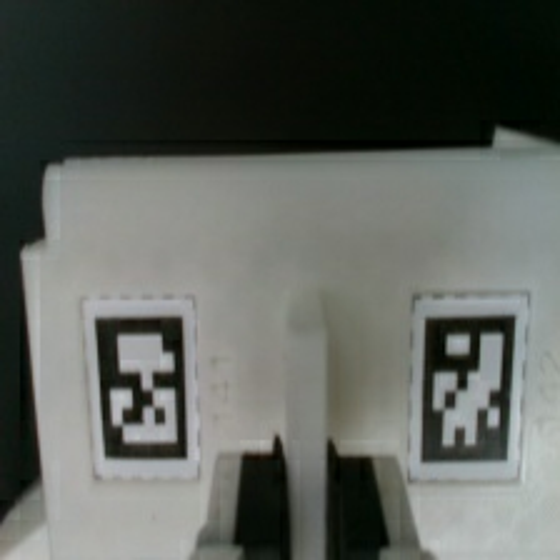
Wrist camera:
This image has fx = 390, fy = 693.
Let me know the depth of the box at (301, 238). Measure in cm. 8.5cm
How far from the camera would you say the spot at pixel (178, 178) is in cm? 8.4cm
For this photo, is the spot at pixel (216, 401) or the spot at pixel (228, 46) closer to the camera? the spot at pixel (216, 401)
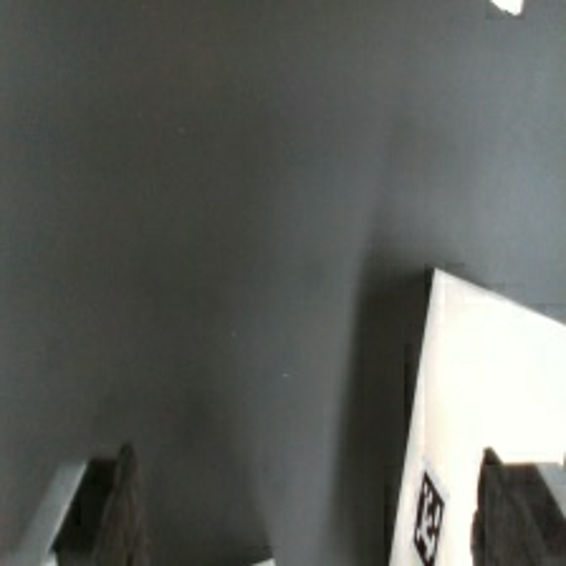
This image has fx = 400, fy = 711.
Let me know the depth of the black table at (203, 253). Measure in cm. 19.0cm
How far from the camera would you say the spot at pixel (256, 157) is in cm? 18.8cm
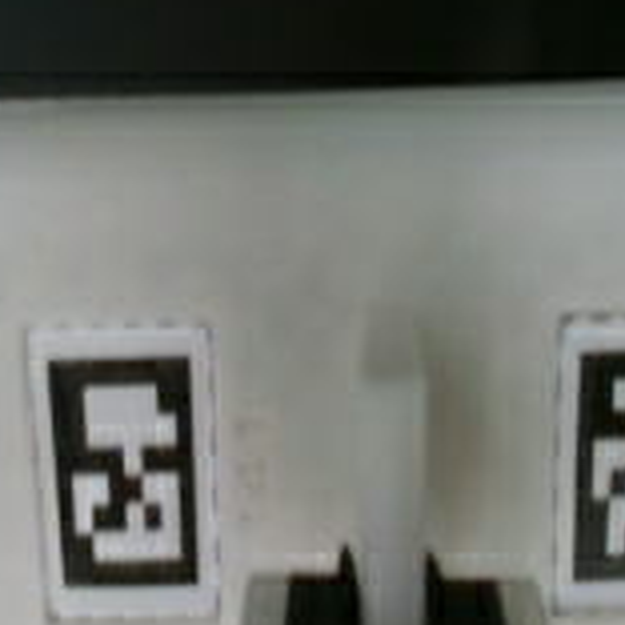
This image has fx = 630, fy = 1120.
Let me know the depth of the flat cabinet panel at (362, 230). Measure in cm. 11.4cm
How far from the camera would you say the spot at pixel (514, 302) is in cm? 11.5cm
